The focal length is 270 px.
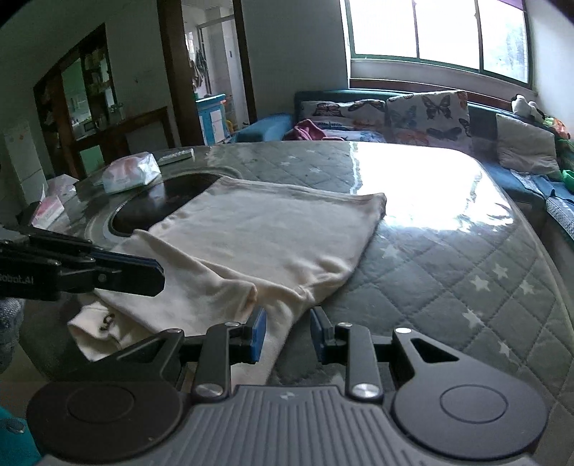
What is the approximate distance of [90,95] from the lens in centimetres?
228.2

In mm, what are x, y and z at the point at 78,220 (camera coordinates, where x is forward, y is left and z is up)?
(448, 462, 62)

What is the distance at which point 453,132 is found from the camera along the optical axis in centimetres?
144.3

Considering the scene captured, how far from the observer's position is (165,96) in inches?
82.77

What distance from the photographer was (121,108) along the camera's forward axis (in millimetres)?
2049

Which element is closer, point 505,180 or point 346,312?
point 346,312

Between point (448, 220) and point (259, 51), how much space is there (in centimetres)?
213.4

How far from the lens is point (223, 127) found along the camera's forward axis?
3.45m

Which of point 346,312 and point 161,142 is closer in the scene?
point 346,312

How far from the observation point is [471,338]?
169 mm

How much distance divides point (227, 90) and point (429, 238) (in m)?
4.53

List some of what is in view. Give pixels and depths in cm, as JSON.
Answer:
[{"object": "dark round inset", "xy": [161, 201], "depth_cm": 45.2}]

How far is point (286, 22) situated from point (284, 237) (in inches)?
83.18

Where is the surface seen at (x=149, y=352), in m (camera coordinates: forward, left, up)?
(0.076, 0.047, -0.035)

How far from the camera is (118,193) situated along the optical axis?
53.5 centimetres

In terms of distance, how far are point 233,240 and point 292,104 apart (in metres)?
1.98

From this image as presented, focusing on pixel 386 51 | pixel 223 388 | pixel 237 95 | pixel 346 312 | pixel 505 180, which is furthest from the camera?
pixel 237 95

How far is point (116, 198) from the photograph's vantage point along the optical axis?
50.8 cm
